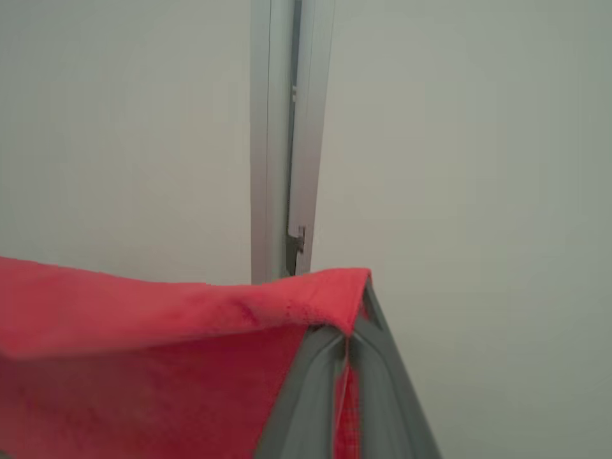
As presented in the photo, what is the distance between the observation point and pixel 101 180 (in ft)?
1.371

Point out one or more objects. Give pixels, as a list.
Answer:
- garment [126, 357]
- vertical metal rail [284, 127]

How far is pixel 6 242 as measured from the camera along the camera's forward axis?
0.505 metres

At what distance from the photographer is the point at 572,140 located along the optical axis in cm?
24.1

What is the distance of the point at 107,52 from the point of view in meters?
0.372

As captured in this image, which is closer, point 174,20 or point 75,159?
point 174,20

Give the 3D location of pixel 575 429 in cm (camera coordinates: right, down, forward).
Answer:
(29.3, 21.8, 28.7)

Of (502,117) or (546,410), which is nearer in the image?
(502,117)

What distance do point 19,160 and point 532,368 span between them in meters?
0.676

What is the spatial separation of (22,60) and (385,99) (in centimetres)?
43.1

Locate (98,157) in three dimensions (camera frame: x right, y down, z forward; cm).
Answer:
(-24.7, -8.5, 41.0)

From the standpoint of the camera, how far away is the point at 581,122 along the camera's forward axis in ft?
0.774

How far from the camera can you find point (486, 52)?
25.4 cm

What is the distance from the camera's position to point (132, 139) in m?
0.389

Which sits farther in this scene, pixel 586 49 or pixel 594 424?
pixel 594 424

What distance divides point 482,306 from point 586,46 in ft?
0.782

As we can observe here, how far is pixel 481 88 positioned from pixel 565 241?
0.156m

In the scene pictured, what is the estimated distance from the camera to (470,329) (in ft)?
1.018
